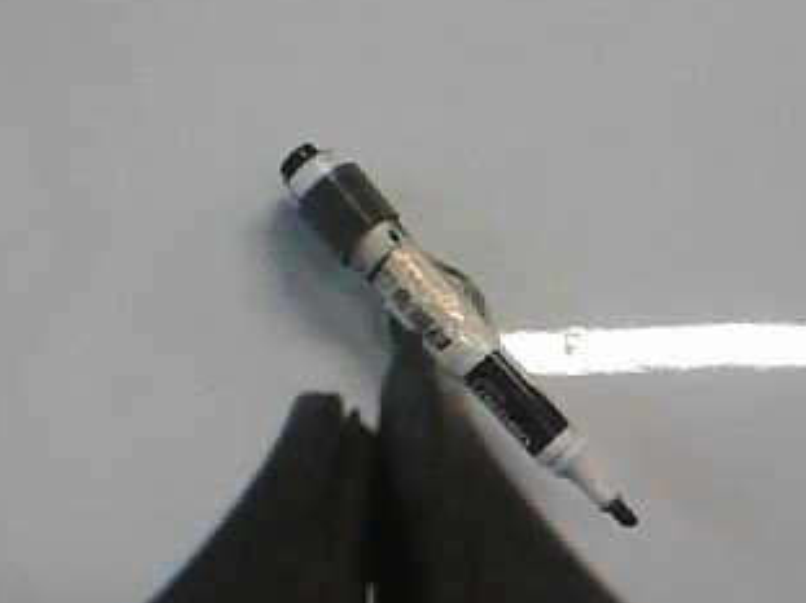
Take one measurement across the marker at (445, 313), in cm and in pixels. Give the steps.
Physical size ≈ 12.4 cm
Edges: (290, 154), (605, 477)
Size in pixels = √((605 - 290)² + (477 - 154)²) = 451 px
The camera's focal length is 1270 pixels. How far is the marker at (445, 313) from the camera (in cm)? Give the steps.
Depth = focal length · physical size / size in pixels = 1270 · 12.4 / 451 = 34.9 cm
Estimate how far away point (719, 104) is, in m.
0.386
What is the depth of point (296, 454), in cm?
11.2
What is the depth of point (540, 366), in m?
0.370
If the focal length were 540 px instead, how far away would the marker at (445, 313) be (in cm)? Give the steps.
Depth = focal length · physical size / size in pixels = 540 · 12.4 / 451 = 14.8 cm
